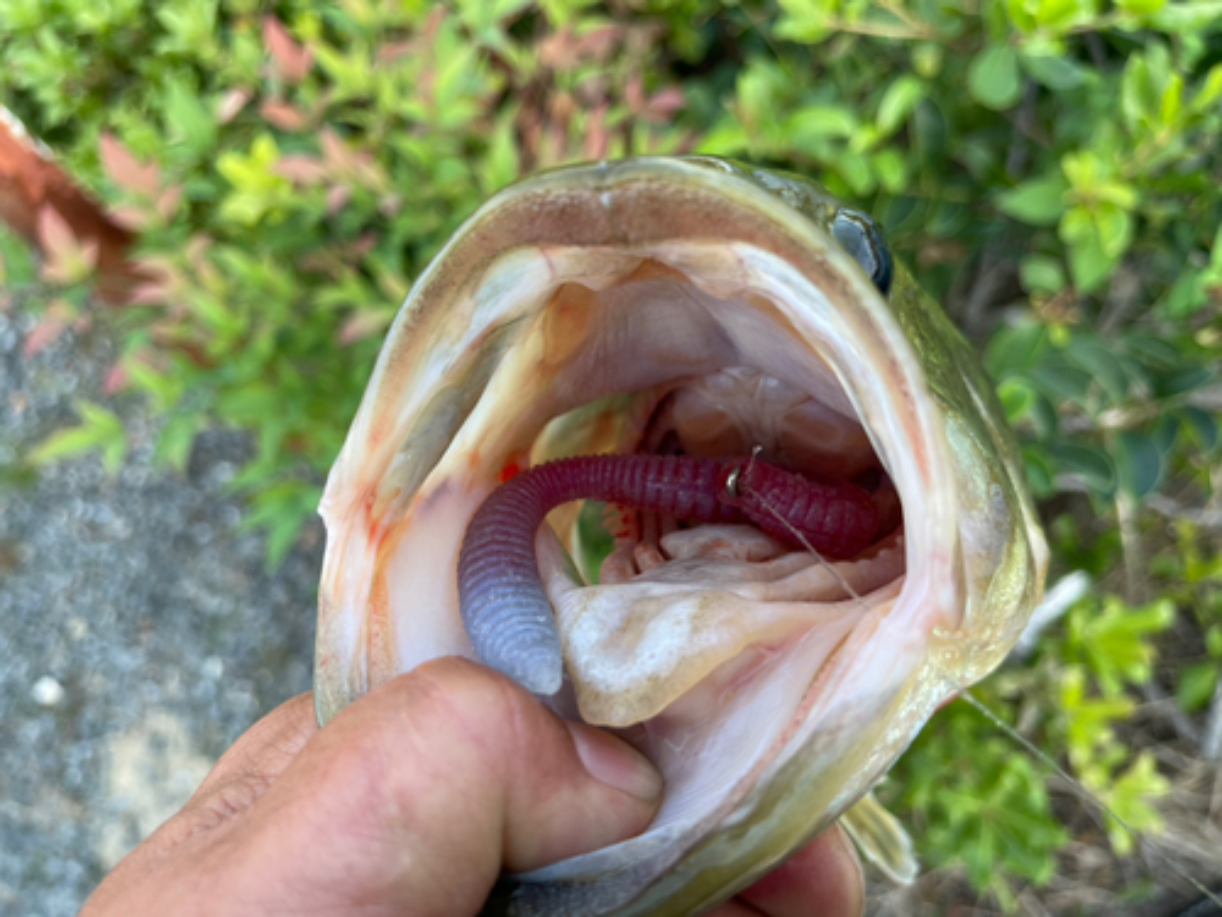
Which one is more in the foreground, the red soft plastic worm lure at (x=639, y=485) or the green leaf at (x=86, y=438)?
red soft plastic worm lure

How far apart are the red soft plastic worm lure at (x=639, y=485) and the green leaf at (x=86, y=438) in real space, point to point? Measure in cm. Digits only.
21.5

